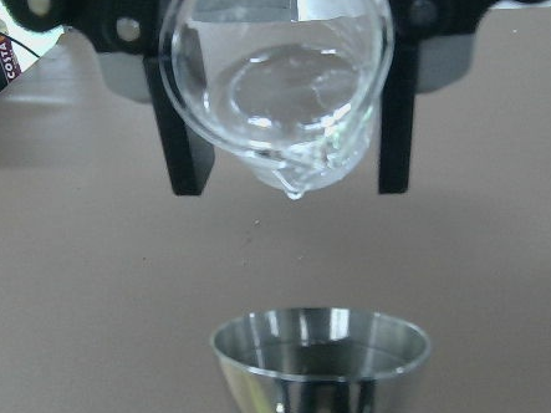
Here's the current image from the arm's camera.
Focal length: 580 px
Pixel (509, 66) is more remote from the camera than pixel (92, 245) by 32.7cm.
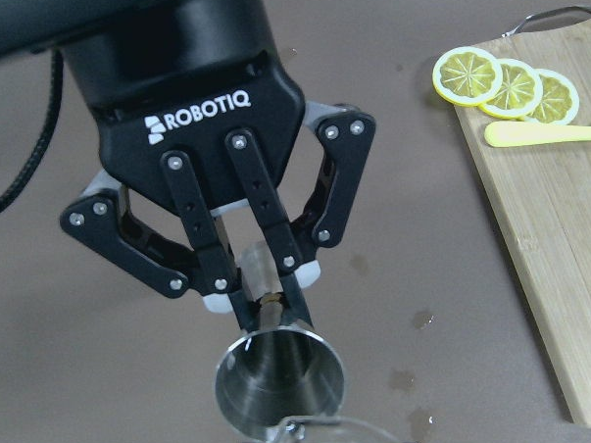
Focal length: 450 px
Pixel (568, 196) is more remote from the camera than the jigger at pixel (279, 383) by 19.2cm.
